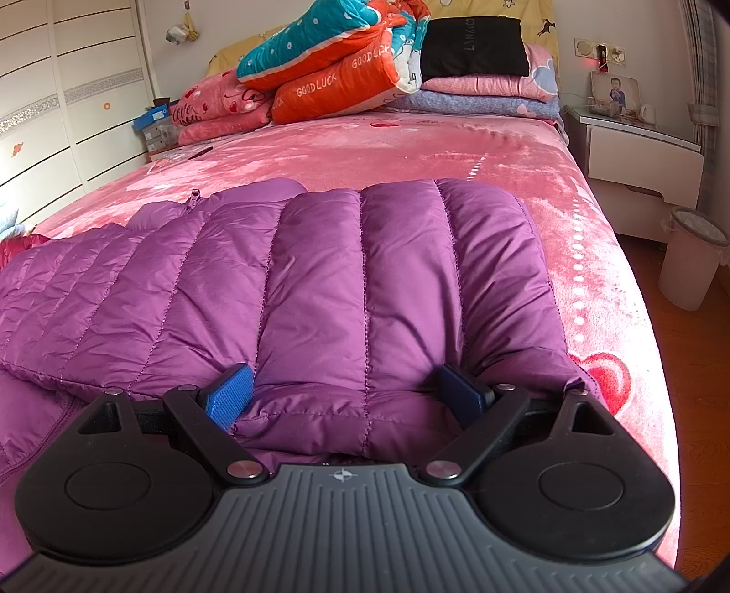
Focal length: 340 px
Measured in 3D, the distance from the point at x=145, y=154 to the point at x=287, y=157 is 223.8 cm.
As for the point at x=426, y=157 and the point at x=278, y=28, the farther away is the point at x=278, y=28.
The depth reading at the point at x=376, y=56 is 89.4 cm.
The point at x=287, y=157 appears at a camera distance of 58.1 cm.
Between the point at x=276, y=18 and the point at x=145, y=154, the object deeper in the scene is the point at x=145, y=154.
